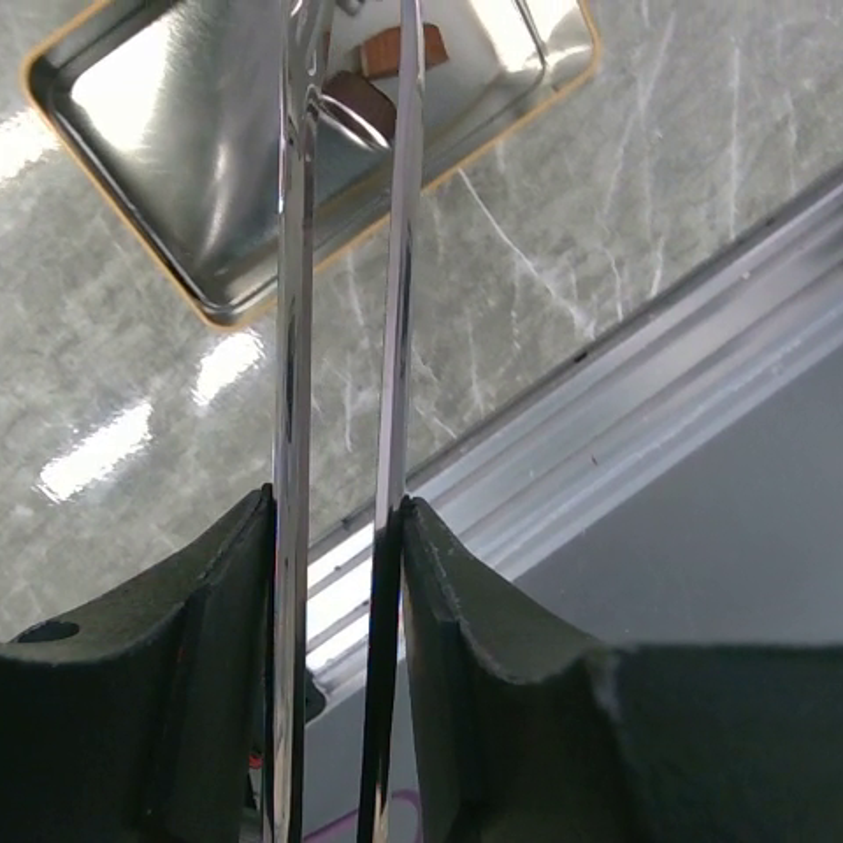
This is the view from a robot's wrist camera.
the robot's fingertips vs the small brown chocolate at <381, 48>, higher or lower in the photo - lower
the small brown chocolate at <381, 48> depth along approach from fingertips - 21.4 cm
